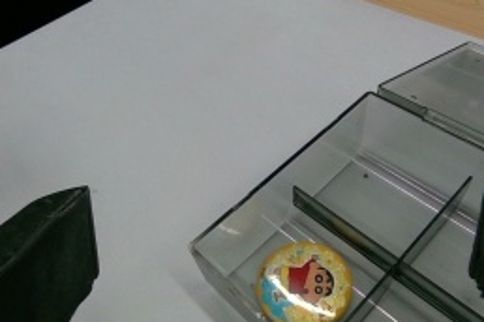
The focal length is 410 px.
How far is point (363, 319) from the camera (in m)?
0.180
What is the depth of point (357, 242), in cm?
19.2
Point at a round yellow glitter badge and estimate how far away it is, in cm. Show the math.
Pixel: (304, 281)
Opposite edges: (256, 286), (351, 286)
Size in pixels = 351 − 256 = 95 px
Actual size ≈ 4.4 cm
Depth = focal length × actual size ÷ size in pixels = 410 × 4.4 ÷ 95 = 19.0 cm
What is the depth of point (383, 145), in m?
0.229
